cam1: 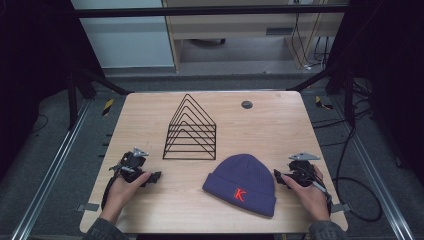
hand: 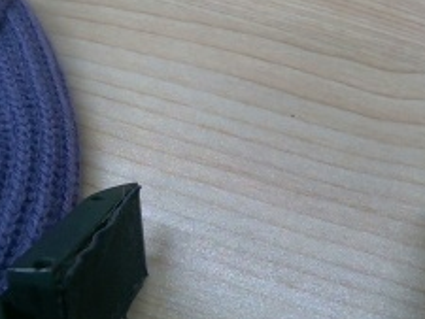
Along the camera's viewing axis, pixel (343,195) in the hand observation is 4 inches out.
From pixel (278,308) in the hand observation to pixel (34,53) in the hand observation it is 4 inches.
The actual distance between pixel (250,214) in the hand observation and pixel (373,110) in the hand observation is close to 2 inches.
